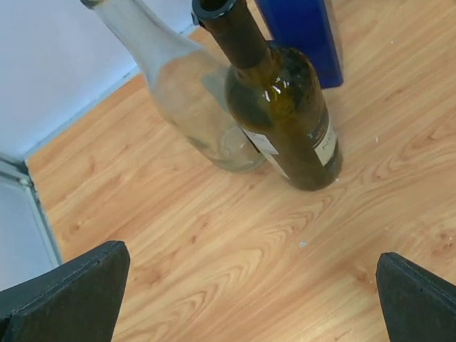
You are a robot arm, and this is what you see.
Q1. Tell me the sideways offset of the bottle located at (x=272, y=91) relative to the end effector. In millimetres, please.
A1. 12 millimetres to the right.

Q2. How much distance separates the camera from the bottle located at (x=272, y=91)?
Options: 316 millimetres | 154 millimetres
A2. 316 millimetres

Q3. Tell me the distance from the viewpoint to the label located at (x=325, y=148).
Options: 406 millimetres | 245 millimetres
A3. 406 millimetres

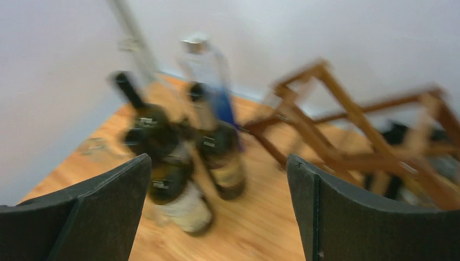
Q4. Tell me the sideways offset of the wine bottle located at (x=217, y=149) relative to the end effector. In millimetres, please.
A4. 10 millimetres to the left.

Q5. How much distance separates the camera from the wine bottle located at (x=217, y=149)?
Options: 174 millimetres | 83 millimetres | 362 millimetres
A5. 362 millimetres

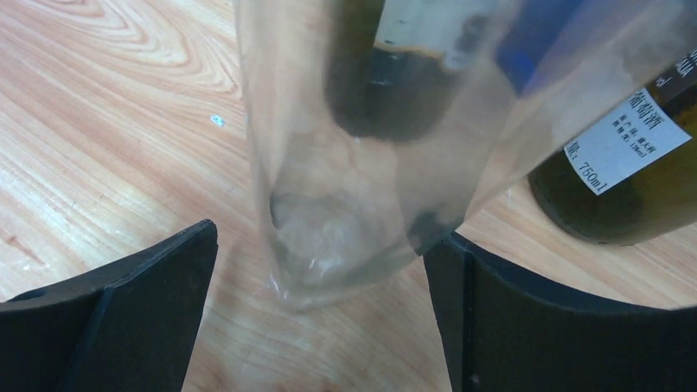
Q6. Tell me the sideways offset of the wine bottle located at (x=618, y=186) relative to the end effector.
Options: 130 millimetres to the right | 130 millimetres to the left
A6. 130 millimetres to the right

Q7. How much distance separates the camera from the wine bottle located at (x=618, y=186)?
Options: 161 millimetres | 259 millimetres
A7. 161 millimetres

